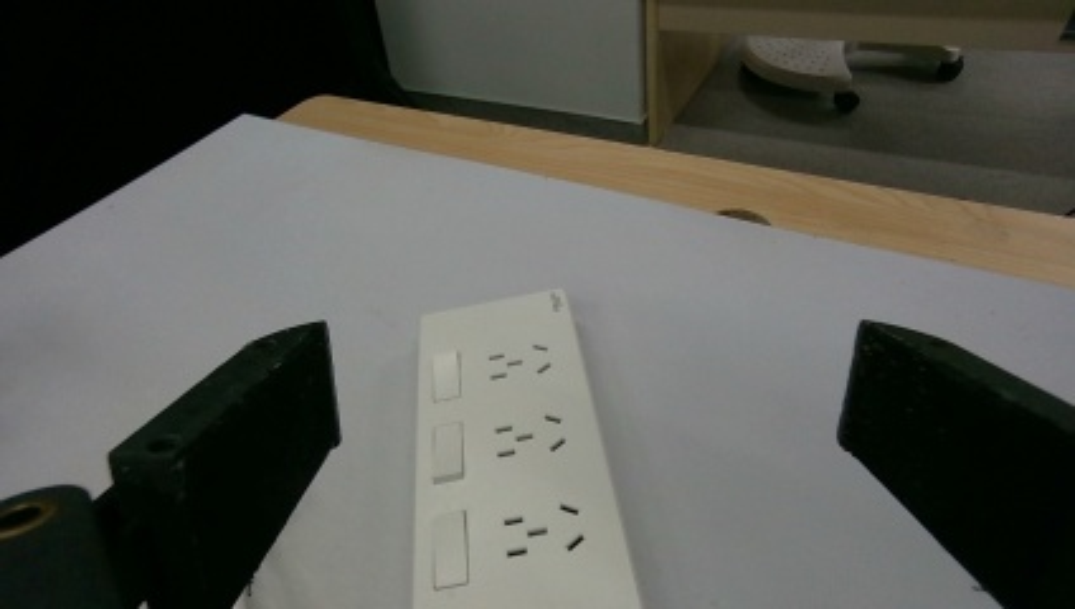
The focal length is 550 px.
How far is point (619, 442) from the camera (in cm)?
26.9
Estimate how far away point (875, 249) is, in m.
0.333
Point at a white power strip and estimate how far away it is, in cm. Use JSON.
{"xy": [521, 544], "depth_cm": 21.6}
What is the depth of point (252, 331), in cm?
36.4
